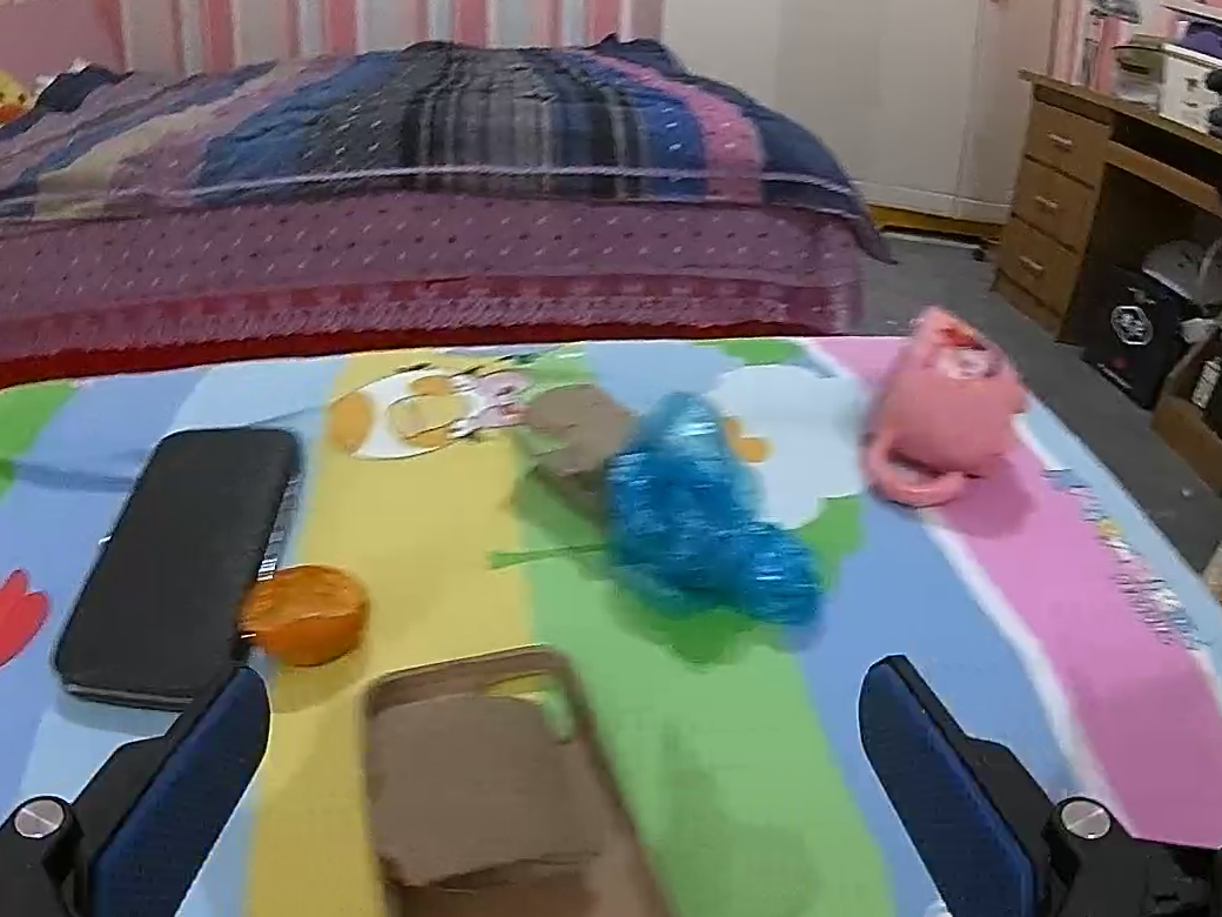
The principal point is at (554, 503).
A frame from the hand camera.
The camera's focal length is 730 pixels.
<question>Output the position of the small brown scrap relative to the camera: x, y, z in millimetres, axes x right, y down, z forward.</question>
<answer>(10, -10, 296)</answer>
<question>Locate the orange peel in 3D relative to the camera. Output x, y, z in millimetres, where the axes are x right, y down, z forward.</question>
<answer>(-88, 51, 238)</answer>
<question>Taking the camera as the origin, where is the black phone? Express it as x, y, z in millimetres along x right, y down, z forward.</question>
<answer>(-149, 41, 260)</answer>
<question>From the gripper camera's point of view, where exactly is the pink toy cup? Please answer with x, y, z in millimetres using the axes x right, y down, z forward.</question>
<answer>(186, -21, 313)</answer>
